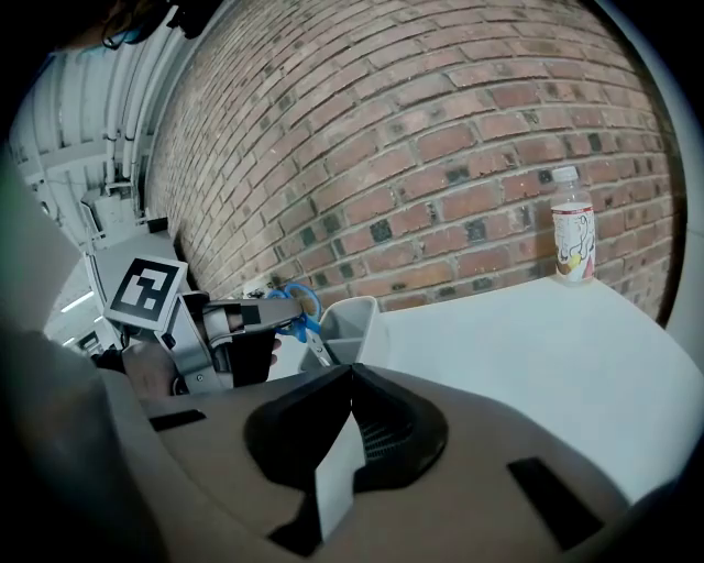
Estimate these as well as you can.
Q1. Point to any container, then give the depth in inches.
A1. (355, 322), 10.4 in

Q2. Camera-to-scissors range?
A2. 7.8 in

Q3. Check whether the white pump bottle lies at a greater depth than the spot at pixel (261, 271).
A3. not in this picture

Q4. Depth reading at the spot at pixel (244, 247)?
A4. 20.3 in

